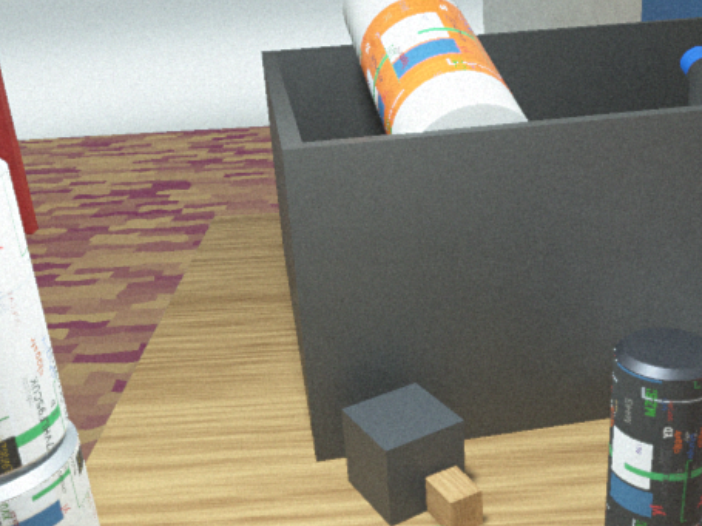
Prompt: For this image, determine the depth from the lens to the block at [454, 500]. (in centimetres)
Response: 49cm

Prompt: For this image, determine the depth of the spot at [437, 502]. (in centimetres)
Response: 51cm

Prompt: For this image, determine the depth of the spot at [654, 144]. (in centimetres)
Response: 53cm

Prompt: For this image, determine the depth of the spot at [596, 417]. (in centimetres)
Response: 60cm

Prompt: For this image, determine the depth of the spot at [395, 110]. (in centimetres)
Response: 56cm

